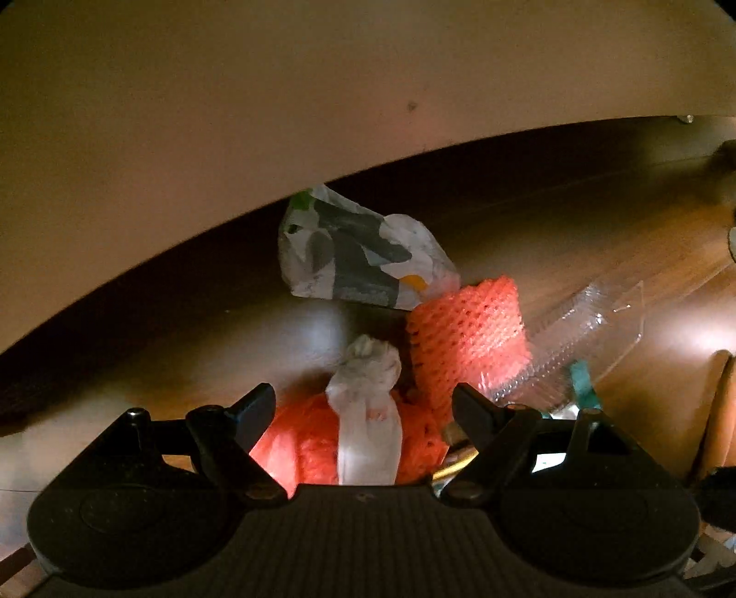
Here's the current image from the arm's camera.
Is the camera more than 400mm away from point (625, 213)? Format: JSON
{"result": false}
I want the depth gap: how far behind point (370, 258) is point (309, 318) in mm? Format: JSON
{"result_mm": 38}
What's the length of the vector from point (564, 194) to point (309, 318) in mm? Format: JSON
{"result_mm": 226}
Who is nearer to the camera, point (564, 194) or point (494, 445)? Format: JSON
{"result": "point (494, 445)"}
